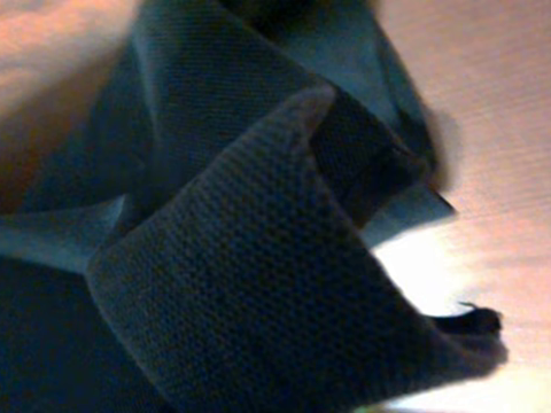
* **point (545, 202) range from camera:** 18.6 centimeters
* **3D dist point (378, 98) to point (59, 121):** 14.3 centimeters
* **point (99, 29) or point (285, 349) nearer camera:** point (285, 349)
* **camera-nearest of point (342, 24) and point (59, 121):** point (342, 24)
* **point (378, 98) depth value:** 15.4 centimeters
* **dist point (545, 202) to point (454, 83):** 8.1 centimeters
